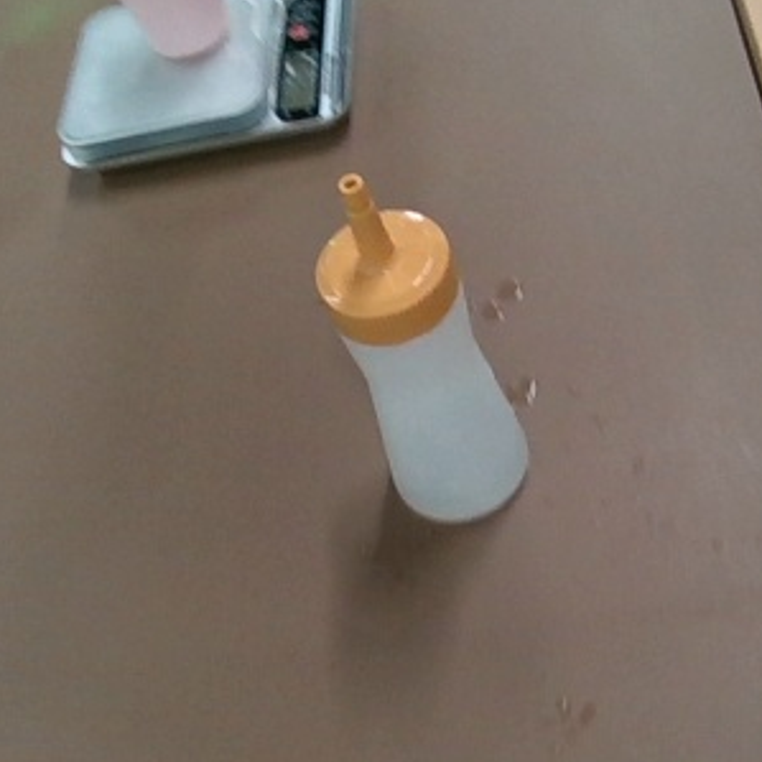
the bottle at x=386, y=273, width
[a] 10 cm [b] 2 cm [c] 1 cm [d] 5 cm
d
